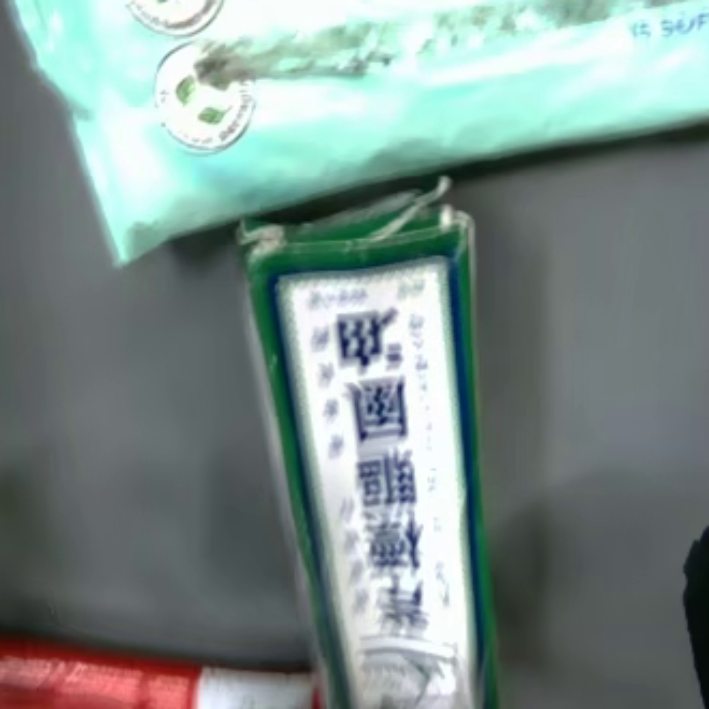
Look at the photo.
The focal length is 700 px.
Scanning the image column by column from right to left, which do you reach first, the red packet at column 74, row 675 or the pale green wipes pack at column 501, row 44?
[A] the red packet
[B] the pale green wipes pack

B

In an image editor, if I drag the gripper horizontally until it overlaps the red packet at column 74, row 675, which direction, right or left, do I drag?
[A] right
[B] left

B

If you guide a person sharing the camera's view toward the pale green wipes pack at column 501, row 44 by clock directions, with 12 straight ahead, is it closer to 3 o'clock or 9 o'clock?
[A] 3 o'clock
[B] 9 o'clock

A

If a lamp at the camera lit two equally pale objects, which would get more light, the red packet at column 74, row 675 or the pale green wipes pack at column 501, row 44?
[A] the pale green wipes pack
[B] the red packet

A

